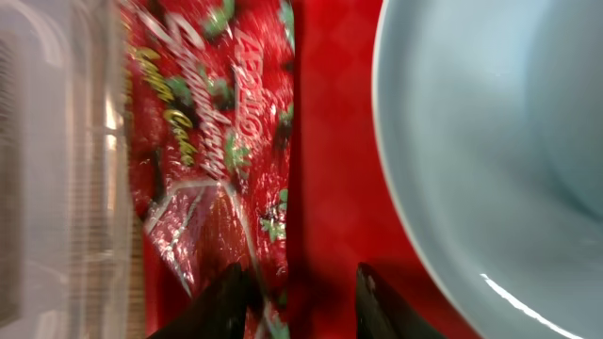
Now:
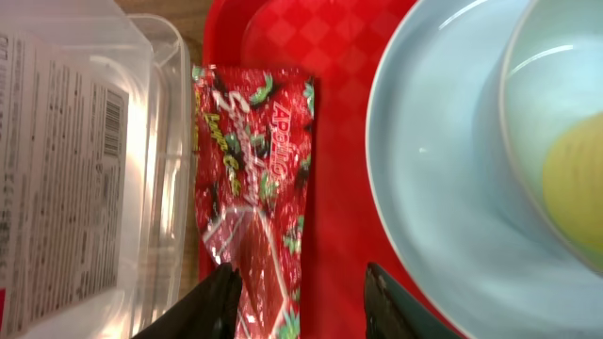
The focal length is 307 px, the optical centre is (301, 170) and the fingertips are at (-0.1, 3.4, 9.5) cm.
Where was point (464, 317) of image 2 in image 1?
out of view
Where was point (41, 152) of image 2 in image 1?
out of view
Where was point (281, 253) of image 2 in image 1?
[259, 242]
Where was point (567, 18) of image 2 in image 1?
out of view
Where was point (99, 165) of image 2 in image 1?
out of view
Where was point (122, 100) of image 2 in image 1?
[8, 47]
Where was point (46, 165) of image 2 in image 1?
out of view
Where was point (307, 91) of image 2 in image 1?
[283, 13]
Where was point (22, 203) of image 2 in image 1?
out of view
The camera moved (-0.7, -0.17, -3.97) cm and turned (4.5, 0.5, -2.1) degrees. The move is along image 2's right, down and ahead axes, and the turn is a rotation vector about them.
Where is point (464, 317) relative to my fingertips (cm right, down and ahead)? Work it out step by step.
In image 1: out of view, so can't triangulate
Depth by eye ≈ 12.4 cm
Right of the camera = (x - centre x) * depth / focal length = (464 - 301) * 12.4 / 307 = 6.6 cm
Down from the camera = (y - centre y) * depth / focal length = (317 - 170) * 12.4 / 307 = 5.9 cm
From the fingertips = (right, down, depth) - fingertips = (6.6, 5.9, 12.4) - (-0.1, 3.4, 9.5) = (6.7, 2.5, 2.9) cm
If I closed now, would that point be between the fingertips? no
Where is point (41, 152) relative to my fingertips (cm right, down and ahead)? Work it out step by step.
In image 1: out of view, so can't triangulate
Depth by eye ≈ 8.4 cm
Right of the camera = (x - centre x) * depth / focal length = (41 - 301) * 8.4 / 307 = -7.1 cm
Down from the camera = (y - centre y) * depth / focal length = (152 - 170) * 8.4 / 307 = -0.5 cm
From the fingertips = (right, down, depth) - fingertips = (-7.1, -0.5, 8.4) - (-0.1, 3.4, 9.5) = (-7.0, -3.9, -1.1) cm
If I closed now, would that point be between the fingertips? no
